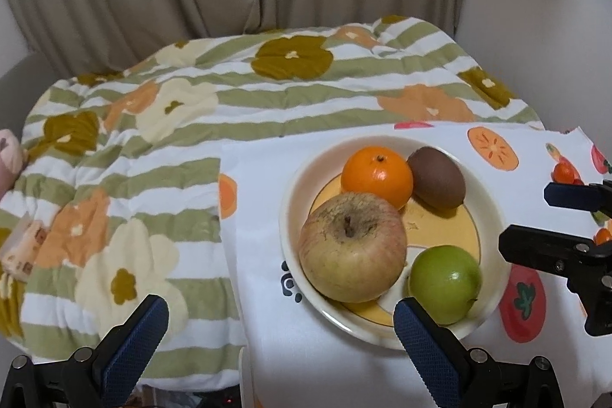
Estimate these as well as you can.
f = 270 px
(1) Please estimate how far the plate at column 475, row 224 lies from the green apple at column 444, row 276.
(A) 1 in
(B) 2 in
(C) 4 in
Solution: C
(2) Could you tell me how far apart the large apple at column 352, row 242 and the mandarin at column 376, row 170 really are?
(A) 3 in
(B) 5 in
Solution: A
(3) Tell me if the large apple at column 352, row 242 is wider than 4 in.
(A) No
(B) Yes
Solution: A
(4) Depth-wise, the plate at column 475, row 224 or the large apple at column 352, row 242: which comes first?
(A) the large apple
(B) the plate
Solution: A
